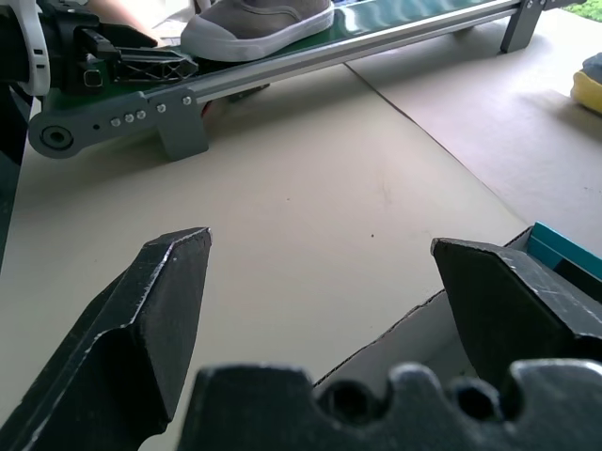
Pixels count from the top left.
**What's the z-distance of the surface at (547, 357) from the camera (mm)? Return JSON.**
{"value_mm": 61}

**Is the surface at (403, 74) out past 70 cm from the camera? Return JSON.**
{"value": false}

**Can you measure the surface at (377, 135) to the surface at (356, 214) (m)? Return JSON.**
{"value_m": 0.121}

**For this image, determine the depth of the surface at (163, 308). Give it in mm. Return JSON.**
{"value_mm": 67}

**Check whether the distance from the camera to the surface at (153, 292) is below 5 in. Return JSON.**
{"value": true}

